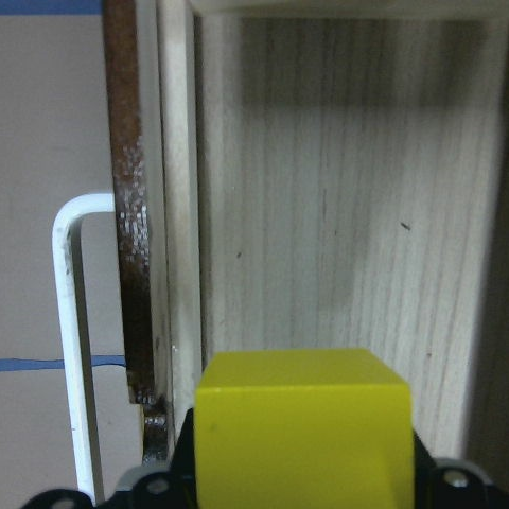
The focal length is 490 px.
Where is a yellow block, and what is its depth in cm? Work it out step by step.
Location: (301, 428)
Opposite edges: (195, 428), (410, 428)
Span in pixels = 410 − 195 = 215 px
Actual span ≈ 5.1 cm
Distance = focal length × actual span ÷ span in pixels = 490 × 5.1 ÷ 215 = 11.6 cm
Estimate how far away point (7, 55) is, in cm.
30.6
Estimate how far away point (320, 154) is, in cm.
21.2
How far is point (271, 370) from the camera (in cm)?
13.1
